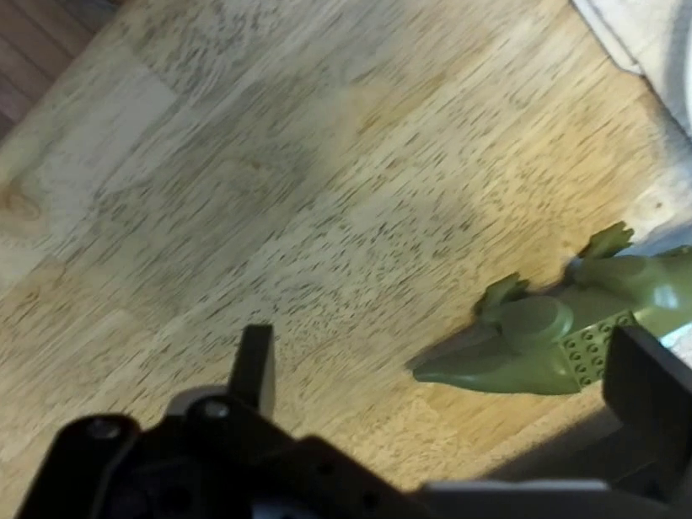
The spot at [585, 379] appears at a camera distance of 0.290 m.
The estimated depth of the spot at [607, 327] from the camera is 0.277 m.
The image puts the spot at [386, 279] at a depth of 0.311 m.
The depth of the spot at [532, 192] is 0.298 m.
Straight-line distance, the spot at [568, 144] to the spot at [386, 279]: 0.105 m.
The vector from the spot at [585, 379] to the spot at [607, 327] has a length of 0.029 m.
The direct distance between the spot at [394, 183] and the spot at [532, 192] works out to 0.067 m.
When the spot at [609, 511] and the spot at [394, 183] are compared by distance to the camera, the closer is the spot at [609, 511].
